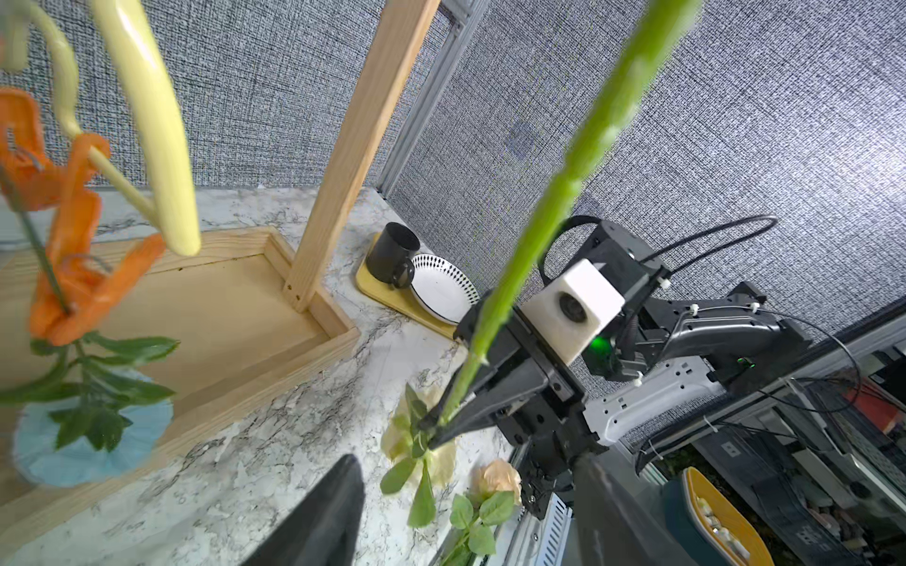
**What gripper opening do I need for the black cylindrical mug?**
about 8.2 cm

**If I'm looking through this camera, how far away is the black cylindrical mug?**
about 63.3 cm

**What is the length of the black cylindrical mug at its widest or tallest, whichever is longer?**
about 11.8 cm

